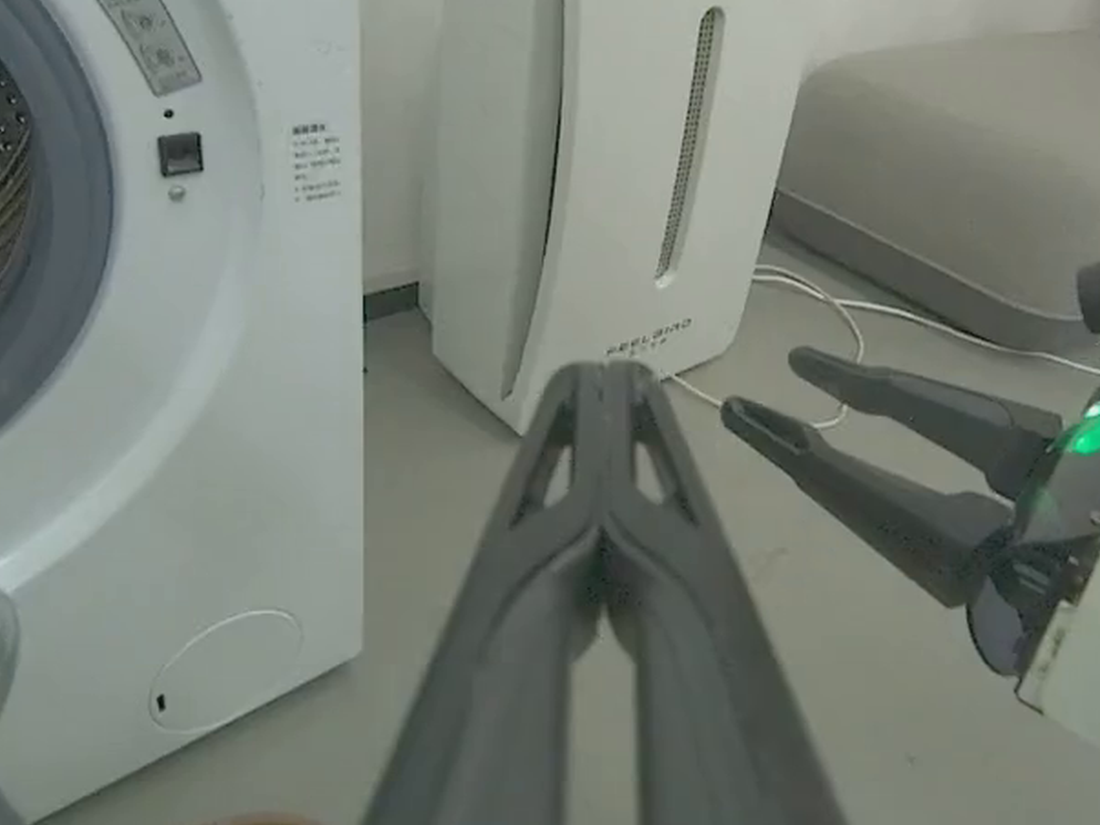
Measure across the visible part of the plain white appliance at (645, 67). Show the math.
Real span ~ 39.2 cm
Opposite edges: (440, 55), (799, 77)
Span in the image = sqrt((799 - 440)**2 + (77 - 55)**2) = 360 px
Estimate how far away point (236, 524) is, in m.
0.59
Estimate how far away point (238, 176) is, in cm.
49.2
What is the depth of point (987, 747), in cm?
80.0
